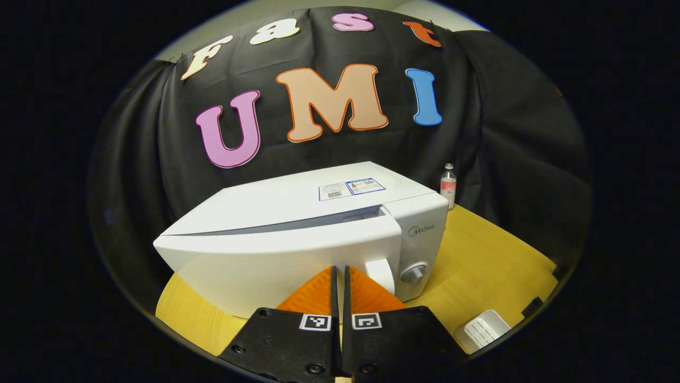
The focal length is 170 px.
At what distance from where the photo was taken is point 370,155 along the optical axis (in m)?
0.590

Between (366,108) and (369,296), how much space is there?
23.81 inches

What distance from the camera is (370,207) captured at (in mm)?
166

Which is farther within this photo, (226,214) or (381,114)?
(381,114)

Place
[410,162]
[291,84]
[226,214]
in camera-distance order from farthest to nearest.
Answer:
[410,162], [291,84], [226,214]

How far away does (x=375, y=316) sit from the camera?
6.3 cm

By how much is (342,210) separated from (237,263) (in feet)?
0.388

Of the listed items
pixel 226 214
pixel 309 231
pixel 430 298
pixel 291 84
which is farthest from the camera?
pixel 291 84

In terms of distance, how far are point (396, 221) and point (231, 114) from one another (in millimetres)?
664

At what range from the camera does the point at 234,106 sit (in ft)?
1.475

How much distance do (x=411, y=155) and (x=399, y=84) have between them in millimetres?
331

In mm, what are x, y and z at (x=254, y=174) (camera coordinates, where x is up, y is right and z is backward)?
(89, -315, -565)

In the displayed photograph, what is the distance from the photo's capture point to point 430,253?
0.183 meters

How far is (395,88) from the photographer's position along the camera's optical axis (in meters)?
0.494

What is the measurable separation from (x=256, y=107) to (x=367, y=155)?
454 mm

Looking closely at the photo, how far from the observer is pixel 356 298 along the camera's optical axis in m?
0.090

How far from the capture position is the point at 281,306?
76mm

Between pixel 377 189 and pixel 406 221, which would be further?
pixel 377 189

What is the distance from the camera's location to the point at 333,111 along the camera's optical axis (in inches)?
20.21

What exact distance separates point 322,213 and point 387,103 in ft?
1.850

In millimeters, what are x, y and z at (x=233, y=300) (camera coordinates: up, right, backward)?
(-157, -142, -149)

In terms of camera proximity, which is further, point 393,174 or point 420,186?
point 393,174

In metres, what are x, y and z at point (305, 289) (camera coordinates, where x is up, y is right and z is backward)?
(-0.074, -0.024, -0.099)
